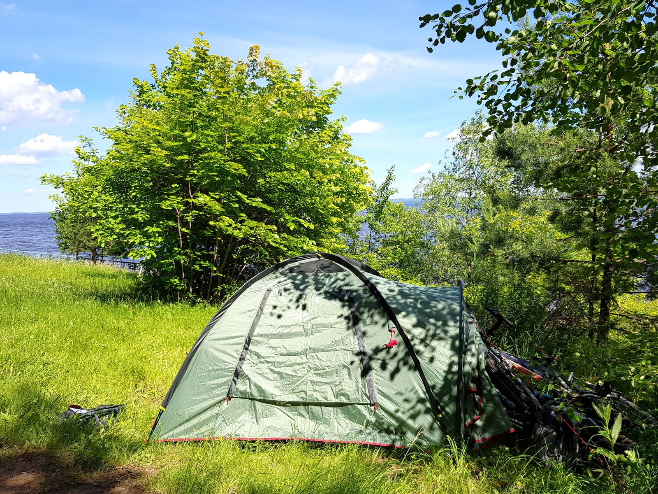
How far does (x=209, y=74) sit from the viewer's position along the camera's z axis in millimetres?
7629

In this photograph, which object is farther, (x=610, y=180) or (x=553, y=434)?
(x=610, y=180)

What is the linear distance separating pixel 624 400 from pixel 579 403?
1.40 m

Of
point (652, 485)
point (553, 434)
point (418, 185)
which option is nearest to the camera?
point (652, 485)

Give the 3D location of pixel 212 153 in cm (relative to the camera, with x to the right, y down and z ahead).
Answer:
(-215, -173, 696)

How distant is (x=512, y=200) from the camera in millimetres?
8094

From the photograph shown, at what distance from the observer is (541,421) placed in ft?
10.9

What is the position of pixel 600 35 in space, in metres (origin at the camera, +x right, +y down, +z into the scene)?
(1.79, -1.40, 2.49)

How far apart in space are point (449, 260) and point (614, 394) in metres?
10.2

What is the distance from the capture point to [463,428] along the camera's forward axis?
3322 mm

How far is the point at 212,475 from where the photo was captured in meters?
2.94

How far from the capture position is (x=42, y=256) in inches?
806

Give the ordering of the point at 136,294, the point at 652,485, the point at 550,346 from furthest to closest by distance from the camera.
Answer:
the point at 136,294
the point at 550,346
the point at 652,485

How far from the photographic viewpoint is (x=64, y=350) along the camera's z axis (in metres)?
5.15

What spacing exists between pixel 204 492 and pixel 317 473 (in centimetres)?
84

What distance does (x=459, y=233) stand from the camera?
7.54 meters

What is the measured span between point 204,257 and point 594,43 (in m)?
8.18

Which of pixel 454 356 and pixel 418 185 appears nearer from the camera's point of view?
pixel 454 356

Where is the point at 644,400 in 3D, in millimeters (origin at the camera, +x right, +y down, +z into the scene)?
(3151, 1535, 3768)

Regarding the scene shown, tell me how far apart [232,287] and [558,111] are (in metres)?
7.25

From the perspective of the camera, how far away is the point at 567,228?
577 cm

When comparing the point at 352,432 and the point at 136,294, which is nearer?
the point at 352,432

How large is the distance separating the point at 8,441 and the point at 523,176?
8.29 meters
